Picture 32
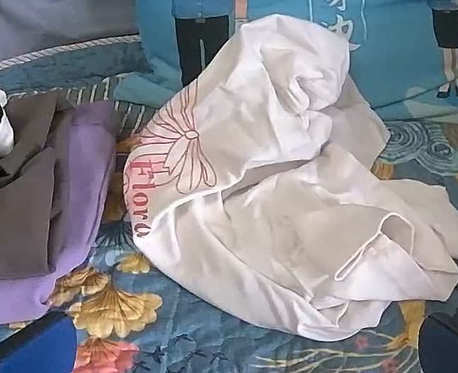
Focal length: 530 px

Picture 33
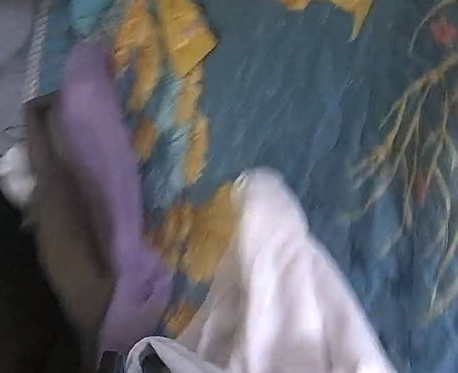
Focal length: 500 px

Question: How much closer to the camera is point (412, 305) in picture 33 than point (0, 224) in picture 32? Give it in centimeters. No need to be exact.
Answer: 16

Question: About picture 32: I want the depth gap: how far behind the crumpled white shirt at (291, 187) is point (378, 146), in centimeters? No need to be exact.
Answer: 10

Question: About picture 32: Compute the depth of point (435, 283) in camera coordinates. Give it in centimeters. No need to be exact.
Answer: 35

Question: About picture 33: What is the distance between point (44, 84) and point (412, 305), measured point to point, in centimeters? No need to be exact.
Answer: 49

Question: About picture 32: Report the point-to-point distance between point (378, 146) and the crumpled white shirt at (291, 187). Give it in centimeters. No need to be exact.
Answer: 14

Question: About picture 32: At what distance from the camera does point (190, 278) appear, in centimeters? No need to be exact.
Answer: 37

